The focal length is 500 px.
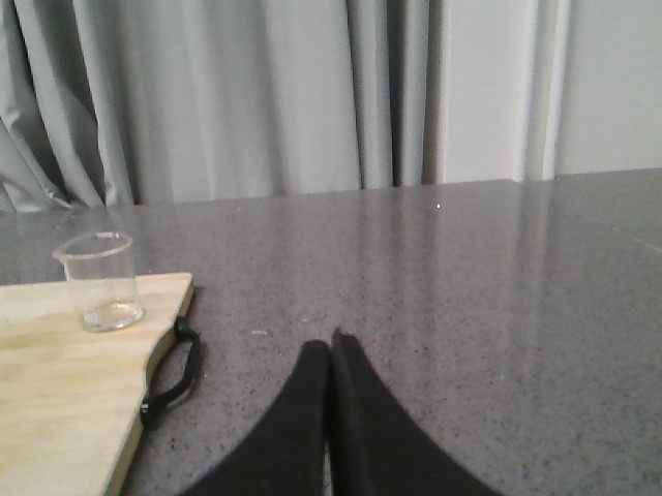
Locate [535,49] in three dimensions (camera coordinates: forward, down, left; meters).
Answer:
(0.740, -0.272, -0.291)

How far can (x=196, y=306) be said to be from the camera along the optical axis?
1.428ft

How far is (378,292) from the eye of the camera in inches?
17.48

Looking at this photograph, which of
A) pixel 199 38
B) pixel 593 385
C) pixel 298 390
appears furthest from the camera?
pixel 199 38

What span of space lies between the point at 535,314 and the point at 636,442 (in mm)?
139

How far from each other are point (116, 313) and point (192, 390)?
3.72 inches

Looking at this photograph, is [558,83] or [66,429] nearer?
[66,429]

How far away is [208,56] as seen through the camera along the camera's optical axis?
0.706 m

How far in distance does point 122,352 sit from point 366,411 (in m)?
0.296

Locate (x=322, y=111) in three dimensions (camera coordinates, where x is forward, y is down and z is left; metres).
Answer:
(0.753, -0.187, 0.018)

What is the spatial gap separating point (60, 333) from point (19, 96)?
462mm

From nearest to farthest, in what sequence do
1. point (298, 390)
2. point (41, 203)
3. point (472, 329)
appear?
point (298, 390), point (472, 329), point (41, 203)

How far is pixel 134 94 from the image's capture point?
736 millimetres

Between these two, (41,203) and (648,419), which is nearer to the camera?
(648,419)

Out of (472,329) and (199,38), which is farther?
(199,38)

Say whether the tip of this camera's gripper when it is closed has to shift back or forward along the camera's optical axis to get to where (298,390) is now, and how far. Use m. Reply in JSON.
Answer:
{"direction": "back", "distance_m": 0.029}

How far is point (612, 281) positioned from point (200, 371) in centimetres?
35.3

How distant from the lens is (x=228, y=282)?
0.480 m

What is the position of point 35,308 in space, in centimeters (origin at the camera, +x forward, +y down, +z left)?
(40.8, 5.7, 23.8)

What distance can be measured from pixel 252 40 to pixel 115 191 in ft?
0.972

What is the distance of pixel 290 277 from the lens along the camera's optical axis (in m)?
0.484

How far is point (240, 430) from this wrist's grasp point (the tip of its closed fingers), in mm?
193

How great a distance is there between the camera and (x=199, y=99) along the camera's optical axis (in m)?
0.725

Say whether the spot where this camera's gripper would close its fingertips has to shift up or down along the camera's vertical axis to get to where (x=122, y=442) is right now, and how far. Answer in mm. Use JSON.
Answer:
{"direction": "down", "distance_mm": 71}

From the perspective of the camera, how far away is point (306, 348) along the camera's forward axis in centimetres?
10.5

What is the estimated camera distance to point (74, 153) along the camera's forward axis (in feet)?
2.357

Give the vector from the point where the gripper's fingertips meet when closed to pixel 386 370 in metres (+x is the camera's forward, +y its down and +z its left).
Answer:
(0.217, 0.056, -0.033)
